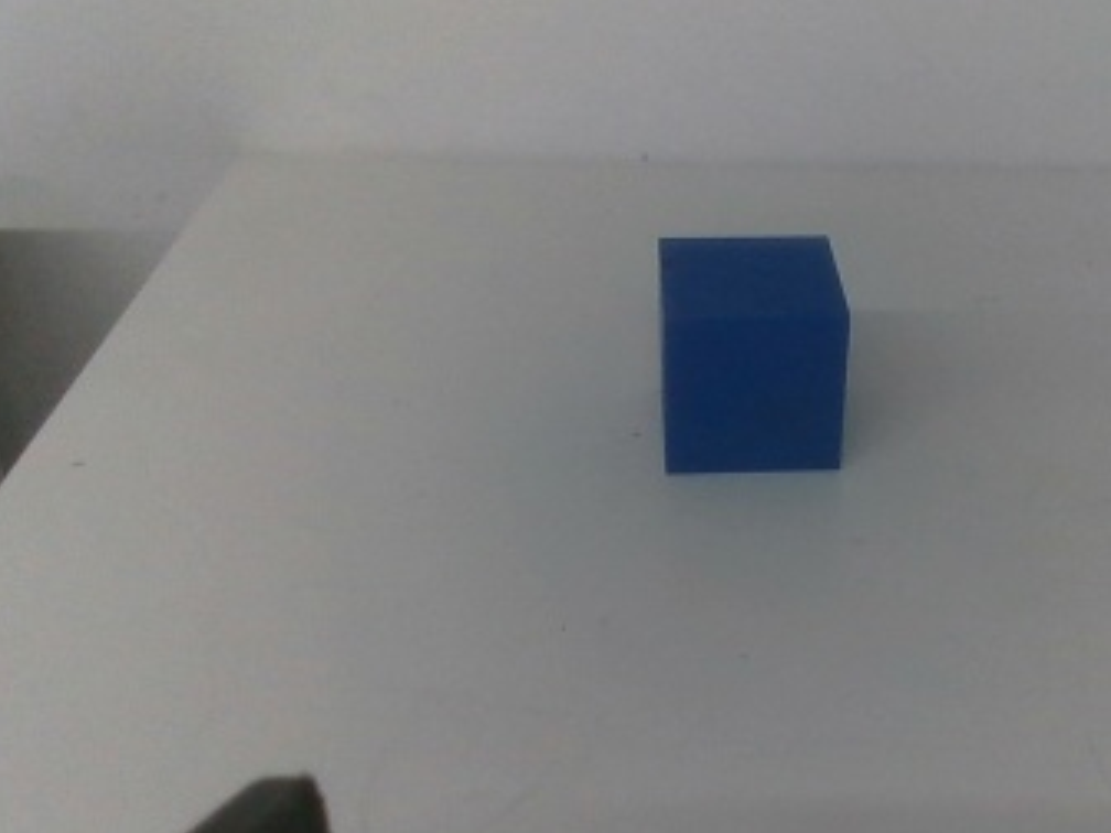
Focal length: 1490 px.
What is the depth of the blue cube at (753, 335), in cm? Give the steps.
Real size ≈ 6.8 cm
Opposite edges: (753, 239), (753, 471)
Size in the image = 471 − 239 = 232 px
Depth = focal length × real size ÷ size in the image = 1490 × 6.8 ÷ 232 = 43.7 cm
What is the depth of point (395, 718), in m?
0.350
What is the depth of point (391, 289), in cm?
53.3
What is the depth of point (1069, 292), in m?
0.535
